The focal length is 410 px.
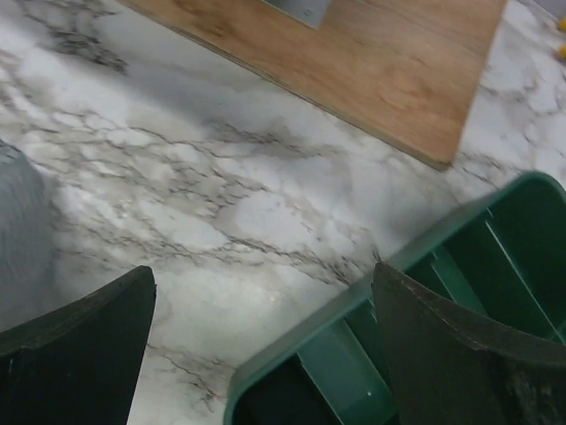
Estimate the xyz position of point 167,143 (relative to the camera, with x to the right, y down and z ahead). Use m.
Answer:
(-0.096, -0.057, 0.337)

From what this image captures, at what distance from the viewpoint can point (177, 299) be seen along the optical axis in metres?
0.316

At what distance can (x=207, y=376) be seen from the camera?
311mm

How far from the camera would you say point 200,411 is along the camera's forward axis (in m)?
0.305

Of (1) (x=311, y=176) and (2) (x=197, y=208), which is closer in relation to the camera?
(2) (x=197, y=208)

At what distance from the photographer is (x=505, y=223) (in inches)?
14.45

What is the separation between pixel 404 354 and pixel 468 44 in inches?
15.53

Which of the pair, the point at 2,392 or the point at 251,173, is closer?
the point at 2,392

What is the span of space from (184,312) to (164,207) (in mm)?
85

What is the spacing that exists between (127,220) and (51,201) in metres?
0.058

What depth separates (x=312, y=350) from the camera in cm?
33.3

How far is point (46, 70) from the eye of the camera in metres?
0.325

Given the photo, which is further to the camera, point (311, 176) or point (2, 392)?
point (311, 176)

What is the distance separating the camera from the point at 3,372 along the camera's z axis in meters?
0.067

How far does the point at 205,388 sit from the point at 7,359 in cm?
26.5

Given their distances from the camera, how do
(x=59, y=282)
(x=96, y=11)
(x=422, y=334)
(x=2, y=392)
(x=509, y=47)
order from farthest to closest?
(x=509, y=47) > (x=96, y=11) > (x=59, y=282) > (x=422, y=334) > (x=2, y=392)

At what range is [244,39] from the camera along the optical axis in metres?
0.357

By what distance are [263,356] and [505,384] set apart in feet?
0.808

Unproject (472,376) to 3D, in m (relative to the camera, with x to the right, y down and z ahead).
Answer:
(0.035, 0.030, 0.073)

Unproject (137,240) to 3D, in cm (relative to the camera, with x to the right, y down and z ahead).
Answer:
(-11.5, 2.2, 31.8)

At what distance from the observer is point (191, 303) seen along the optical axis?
31.8cm

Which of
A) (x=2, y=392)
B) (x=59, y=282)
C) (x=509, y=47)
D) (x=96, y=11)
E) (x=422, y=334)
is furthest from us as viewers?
(x=509, y=47)

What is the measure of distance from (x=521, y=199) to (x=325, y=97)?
0.189m
